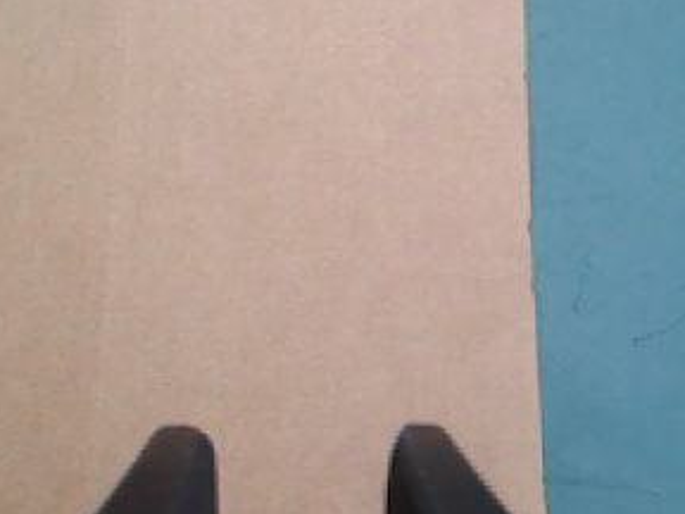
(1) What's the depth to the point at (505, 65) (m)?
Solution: Close to 0.292 m.
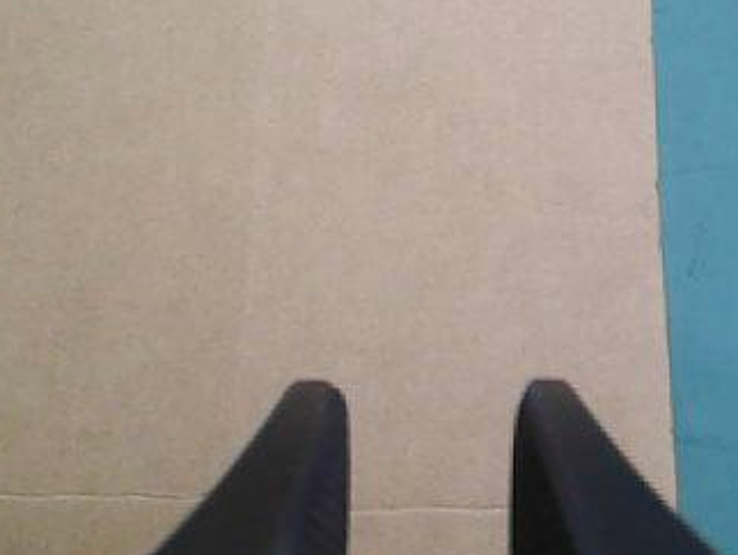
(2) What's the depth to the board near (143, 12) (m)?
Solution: Close to 0.285 m.
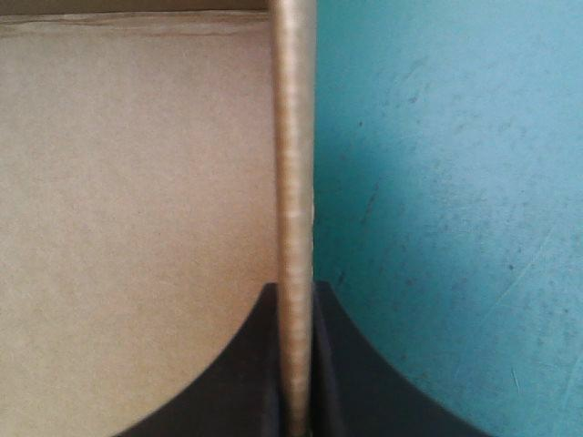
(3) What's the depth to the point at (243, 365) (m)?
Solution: Close to 0.079 m.
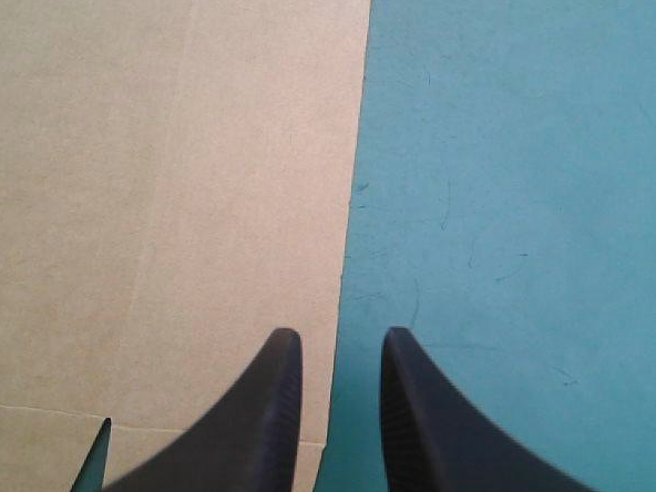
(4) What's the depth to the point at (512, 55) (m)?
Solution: Close to 0.301 m.
